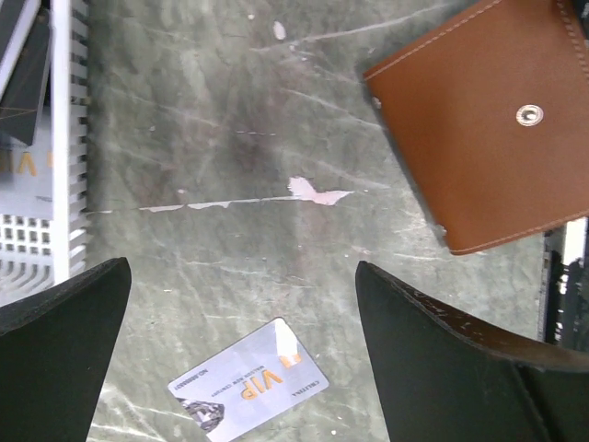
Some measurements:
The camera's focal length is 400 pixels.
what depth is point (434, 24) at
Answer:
20.0 centimetres
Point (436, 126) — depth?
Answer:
19.1 centimetres
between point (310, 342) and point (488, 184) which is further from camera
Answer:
point (310, 342)
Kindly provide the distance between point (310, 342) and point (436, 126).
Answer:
13.5 centimetres
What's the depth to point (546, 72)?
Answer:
17.2 centimetres
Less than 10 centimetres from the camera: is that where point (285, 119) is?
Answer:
nope
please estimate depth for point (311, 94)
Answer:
20.5 centimetres
